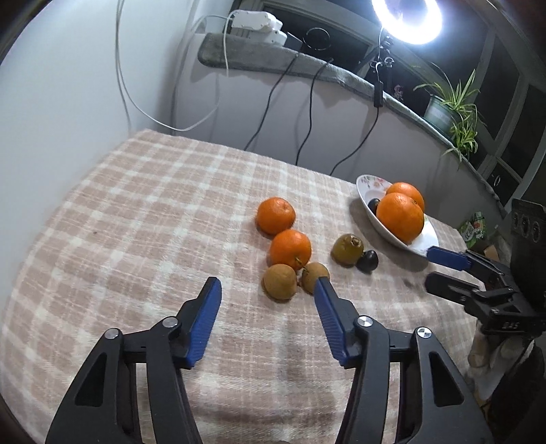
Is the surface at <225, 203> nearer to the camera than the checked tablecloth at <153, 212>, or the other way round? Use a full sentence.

Comparing the checked tablecloth at <153, 212> and the surface at <225, 203>, the smaller distance from the camera belongs to the checked tablecloth at <153, 212>.

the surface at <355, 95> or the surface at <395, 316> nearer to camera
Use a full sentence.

From the camera's viewpoint, the closer of the surface at <355, 95> and the surface at <395, 316> is the surface at <395, 316>.

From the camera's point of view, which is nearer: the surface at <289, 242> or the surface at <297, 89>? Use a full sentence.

For the surface at <289, 242> versus the surface at <297, 89>, closer to the camera is the surface at <289, 242>.

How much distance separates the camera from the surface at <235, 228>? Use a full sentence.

The camera is separated from the surface at <235, 228> by 8.1 inches.

